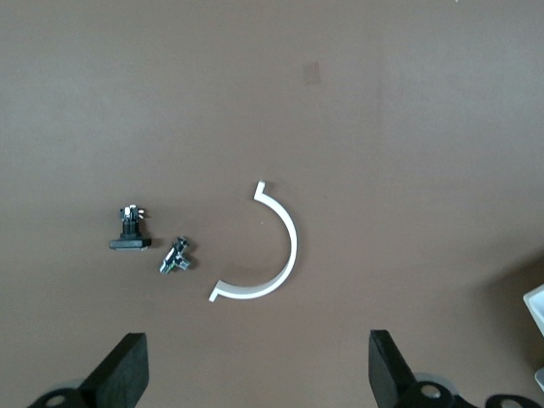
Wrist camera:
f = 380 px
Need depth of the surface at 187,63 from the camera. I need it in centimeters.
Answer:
51.8
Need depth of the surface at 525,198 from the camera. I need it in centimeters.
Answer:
51.7
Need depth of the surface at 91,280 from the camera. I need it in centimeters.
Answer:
58.4
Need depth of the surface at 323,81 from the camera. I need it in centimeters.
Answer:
50.9
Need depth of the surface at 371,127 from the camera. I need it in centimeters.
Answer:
51.6
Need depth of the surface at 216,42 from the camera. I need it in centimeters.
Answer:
51.0
